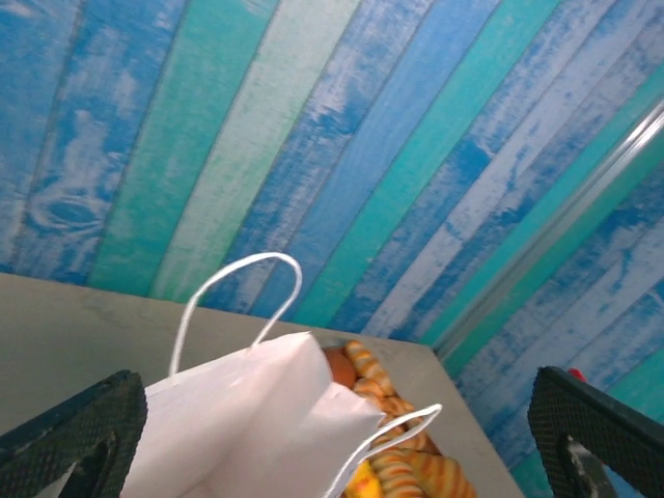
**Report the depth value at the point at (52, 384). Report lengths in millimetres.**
479 mm or so.

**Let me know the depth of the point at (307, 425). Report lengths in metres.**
Looks like 0.389 m.

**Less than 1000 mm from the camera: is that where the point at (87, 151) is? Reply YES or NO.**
YES

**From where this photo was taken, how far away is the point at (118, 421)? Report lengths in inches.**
It's 3.3 in away.

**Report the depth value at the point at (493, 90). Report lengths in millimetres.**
Estimated at 679 mm.

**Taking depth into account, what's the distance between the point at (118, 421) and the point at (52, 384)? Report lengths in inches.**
About 19.9 in, straight-line.

